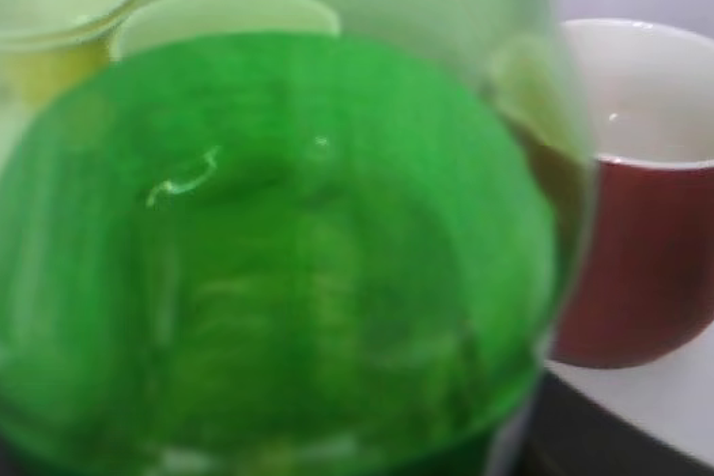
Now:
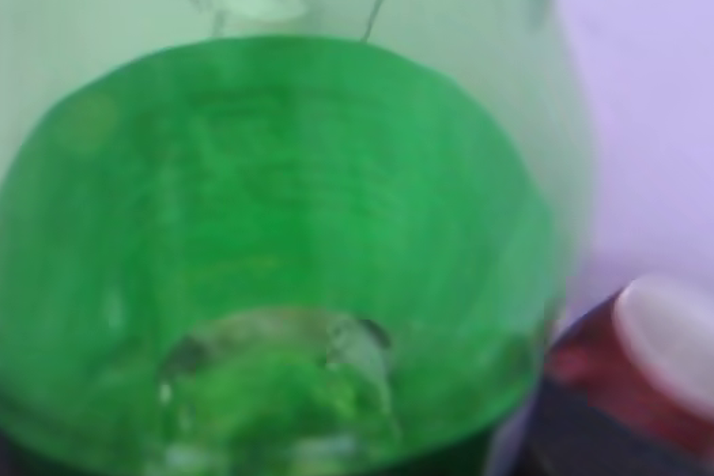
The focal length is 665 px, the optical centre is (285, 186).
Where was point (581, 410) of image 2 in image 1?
on the gripper
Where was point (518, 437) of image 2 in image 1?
on the gripper
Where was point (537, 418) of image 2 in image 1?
on the gripper
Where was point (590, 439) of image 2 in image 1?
on the gripper
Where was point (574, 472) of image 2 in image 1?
on the gripper
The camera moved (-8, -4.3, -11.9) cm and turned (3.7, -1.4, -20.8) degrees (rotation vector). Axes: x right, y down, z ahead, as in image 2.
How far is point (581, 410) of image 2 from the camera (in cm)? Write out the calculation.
Match in image 1: it moves with the camera, so can't triangulate
Depth by eye ~ 7.5 cm
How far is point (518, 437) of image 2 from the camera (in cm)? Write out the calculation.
Match in image 1: it moves with the camera, so can't triangulate
Depth by eye ~ 7.2 cm
